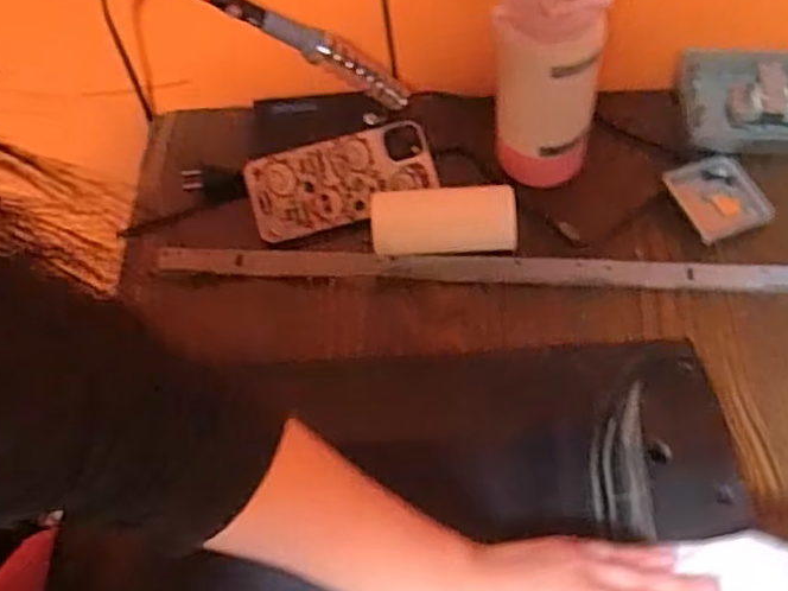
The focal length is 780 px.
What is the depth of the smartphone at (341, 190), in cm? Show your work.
Edge pixels: (250, 207), (433, 158)
Physical span parallel to the image plane ~ 15.1 cm
Span in pixels = sqrt((433 - 250)**2 + (207 - 158)**2) = 189 px
Depth = focal length * physical span / span in pixels = 780 * 15.1 / 189 = 62.3 cm
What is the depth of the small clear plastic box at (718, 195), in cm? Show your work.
Edge pixels: (693, 161), (743, 233)
Physical span parallel to the image plane ~ 7.0 cm
Span in pixels = sqrt((743 - 693)**2 + (233 - 161)**2) = 88 px
Depth = focal length * physical span / span in pixels = 780 * 7.0 / 88 = 62.0 cm
